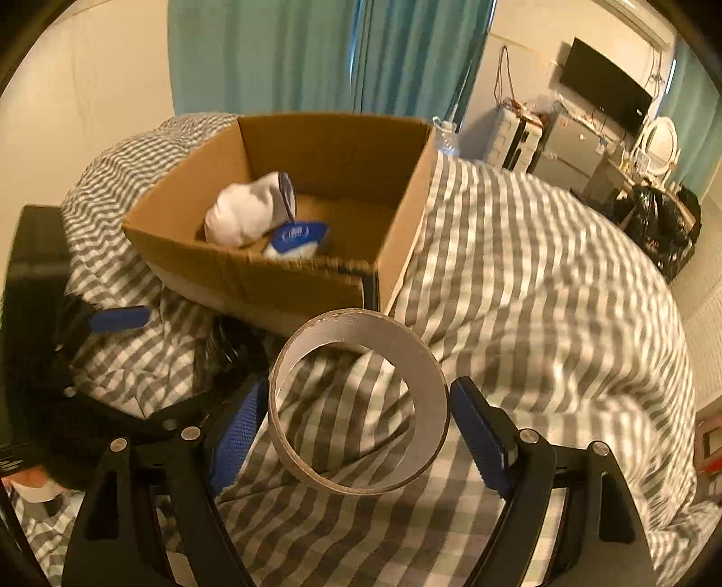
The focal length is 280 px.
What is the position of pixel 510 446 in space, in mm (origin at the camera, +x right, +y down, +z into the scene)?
(43, 40, 65)

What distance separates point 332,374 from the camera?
0.199 m

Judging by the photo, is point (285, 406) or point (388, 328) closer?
point (388, 328)

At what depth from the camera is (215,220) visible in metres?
0.235

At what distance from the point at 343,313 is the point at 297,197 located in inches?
9.79

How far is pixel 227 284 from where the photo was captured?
0.160 meters

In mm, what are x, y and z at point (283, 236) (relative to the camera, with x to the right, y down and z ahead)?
(-78, -70, 258)

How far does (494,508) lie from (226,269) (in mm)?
190

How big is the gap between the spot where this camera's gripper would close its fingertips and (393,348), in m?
0.023

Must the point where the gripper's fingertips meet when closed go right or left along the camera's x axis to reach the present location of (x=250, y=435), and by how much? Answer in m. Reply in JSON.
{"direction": "left", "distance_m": 0.041}

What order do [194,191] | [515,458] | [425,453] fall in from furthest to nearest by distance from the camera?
[194,191], [425,453], [515,458]

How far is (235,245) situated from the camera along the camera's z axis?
257mm

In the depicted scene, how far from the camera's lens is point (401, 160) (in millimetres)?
254

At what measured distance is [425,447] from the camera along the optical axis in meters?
0.108

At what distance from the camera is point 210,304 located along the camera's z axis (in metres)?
0.201

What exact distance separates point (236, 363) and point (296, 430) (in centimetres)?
7.1

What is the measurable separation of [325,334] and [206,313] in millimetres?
158

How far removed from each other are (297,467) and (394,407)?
0.095m

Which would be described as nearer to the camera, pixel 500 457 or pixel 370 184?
pixel 500 457

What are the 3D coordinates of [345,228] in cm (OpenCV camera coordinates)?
(-1.9, -8.4, 28.5)

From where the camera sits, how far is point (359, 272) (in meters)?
0.120

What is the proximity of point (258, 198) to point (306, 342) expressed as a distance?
191mm

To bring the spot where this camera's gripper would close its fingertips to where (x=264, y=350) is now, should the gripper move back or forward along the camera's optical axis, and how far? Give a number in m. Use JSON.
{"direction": "forward", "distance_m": 0.083}

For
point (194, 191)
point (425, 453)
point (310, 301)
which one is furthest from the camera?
point (194, 191)

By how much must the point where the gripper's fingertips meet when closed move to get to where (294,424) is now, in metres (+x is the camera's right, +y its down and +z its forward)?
(-0.050, 0.046, 0.050)

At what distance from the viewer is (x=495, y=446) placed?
0.068 m

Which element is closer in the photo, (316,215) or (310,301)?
(310,301)
